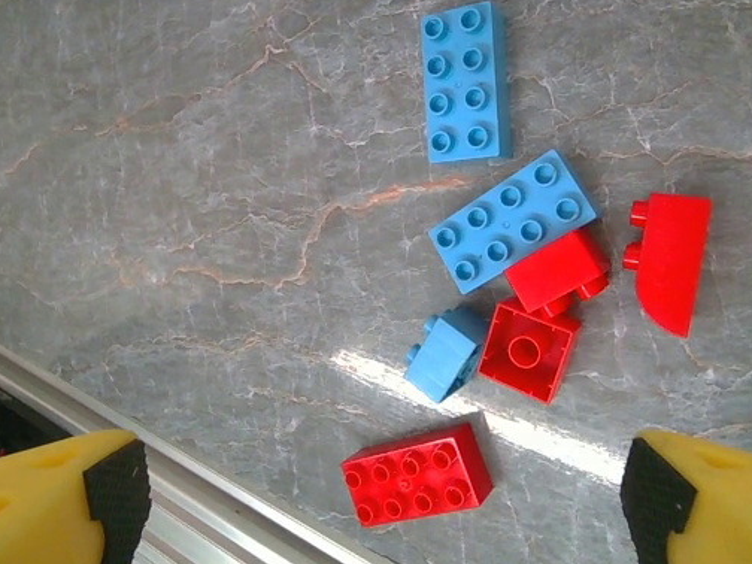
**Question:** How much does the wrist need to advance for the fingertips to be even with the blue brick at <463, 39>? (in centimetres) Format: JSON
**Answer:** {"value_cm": 18.6}

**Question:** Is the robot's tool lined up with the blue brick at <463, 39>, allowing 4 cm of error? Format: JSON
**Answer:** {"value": false}

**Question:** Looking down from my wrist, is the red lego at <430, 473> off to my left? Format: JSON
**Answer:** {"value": false}

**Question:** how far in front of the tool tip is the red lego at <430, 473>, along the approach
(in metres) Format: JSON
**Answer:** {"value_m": 0.117}

